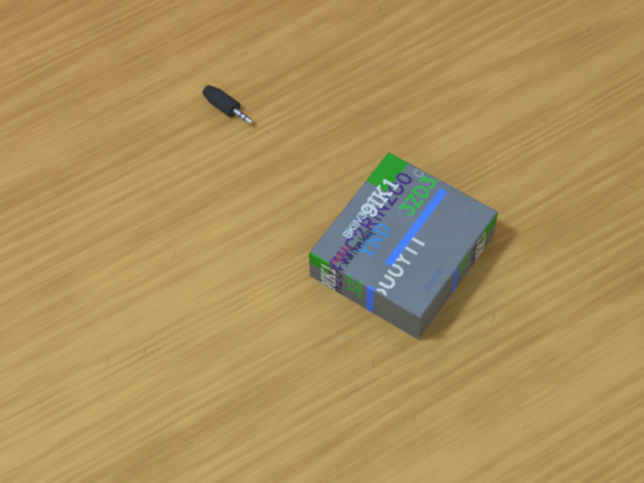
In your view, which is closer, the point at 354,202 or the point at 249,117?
the point at 354,202

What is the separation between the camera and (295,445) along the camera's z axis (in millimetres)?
728

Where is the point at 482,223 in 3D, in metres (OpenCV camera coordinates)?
(0.086, -0.010, 0.763)

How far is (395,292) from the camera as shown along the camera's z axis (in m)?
0.742

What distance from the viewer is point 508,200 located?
80.2cm

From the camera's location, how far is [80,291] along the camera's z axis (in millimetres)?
777

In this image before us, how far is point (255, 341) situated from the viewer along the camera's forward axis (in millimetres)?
759

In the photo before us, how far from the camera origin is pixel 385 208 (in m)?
0.769

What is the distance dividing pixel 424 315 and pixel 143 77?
239mm

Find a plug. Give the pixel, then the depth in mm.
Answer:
(224,103), 828 mm

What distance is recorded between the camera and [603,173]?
810 mm

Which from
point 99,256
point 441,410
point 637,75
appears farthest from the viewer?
point 637,75

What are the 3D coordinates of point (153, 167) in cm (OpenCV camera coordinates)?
(-9.7, -4.3, 81.8)

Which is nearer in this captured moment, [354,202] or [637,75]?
[354,202]

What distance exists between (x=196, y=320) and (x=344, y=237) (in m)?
0.091

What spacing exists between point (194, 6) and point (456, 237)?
0.240m

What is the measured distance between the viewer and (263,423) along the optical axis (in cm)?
73.5

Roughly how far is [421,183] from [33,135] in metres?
0.232
